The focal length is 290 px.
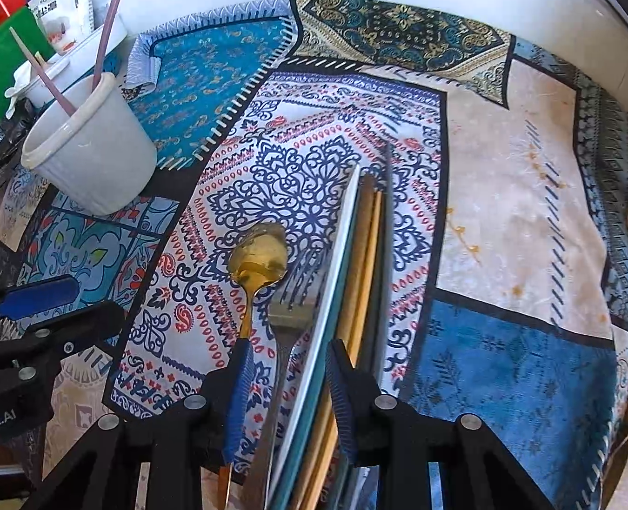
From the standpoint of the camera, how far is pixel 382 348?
0.140 m

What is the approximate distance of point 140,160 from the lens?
186 mm

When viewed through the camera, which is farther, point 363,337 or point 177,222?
point 177,222

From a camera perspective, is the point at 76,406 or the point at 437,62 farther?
the point at 437,62

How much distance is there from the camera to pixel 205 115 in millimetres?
230

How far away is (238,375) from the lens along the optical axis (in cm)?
8.8

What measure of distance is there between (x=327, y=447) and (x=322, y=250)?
10.9cm

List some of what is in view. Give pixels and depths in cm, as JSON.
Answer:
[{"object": "cloth", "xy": [517, 202], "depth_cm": 17.3}, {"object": "silver fork", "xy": [284, 338], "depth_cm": 14.9}, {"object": "gold spoon", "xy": [257, 268], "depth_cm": 16.2}]

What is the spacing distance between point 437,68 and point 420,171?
17.1 centimetres

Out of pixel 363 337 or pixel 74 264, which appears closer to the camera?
pixel 363 337

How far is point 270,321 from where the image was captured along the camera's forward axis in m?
0.153

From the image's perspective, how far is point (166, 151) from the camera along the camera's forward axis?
0.215 metres

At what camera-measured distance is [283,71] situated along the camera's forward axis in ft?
0.818

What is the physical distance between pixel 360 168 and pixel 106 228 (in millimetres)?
200

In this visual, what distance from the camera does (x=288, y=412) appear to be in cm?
13.3

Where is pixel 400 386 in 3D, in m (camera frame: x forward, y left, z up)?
(0.135, -0.047, -0.068)

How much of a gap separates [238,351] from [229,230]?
0.316 feet

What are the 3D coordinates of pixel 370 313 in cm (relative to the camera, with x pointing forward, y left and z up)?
(14.8, -3.0, -3.1)
